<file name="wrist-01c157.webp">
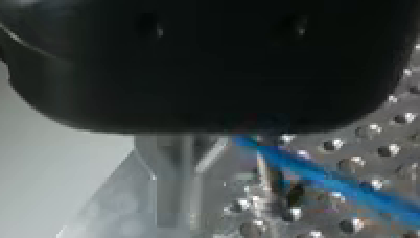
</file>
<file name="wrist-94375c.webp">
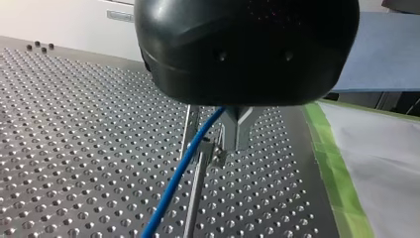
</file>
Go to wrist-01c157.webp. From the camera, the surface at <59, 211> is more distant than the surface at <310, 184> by 104.5 cm.
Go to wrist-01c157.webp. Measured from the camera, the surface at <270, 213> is 22.1 cm away.
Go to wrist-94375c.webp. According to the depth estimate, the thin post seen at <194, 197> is 23.3 cm from the camera.
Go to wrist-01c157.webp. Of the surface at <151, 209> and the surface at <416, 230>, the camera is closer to the surface at <416, 230>.
